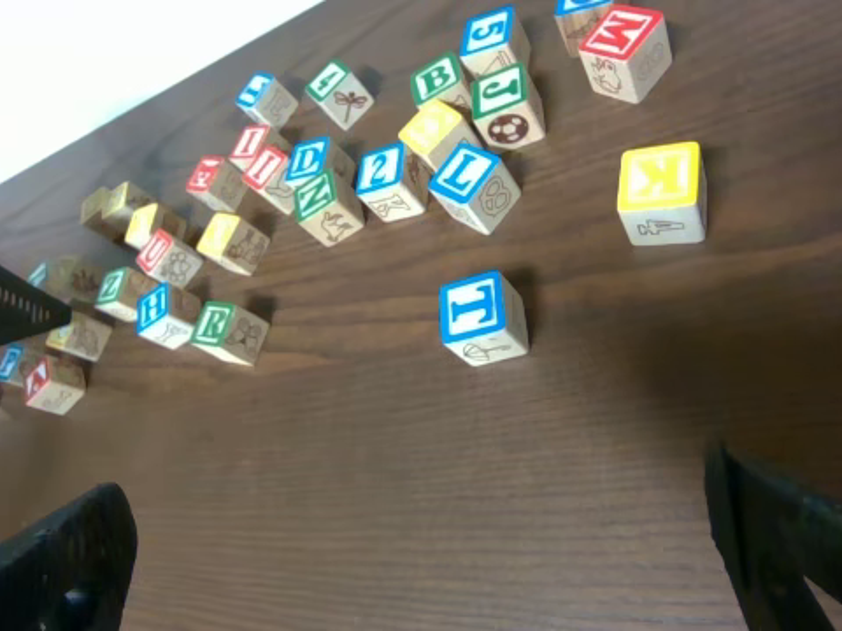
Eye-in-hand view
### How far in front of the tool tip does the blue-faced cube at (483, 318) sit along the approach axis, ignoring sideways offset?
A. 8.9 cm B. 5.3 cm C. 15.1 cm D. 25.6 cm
C. 15.1 cm

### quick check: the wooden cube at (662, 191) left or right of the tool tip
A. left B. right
B. right

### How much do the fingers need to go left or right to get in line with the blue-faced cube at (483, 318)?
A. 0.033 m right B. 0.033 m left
A. 0.033 m right

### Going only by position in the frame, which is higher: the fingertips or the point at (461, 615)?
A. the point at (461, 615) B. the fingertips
B. the fingertips

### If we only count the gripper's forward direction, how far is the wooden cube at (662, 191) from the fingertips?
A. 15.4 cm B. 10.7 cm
A. 15.4 cm

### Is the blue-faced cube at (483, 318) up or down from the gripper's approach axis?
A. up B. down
B. down

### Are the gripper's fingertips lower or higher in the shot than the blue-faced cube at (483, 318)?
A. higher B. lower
B. lower

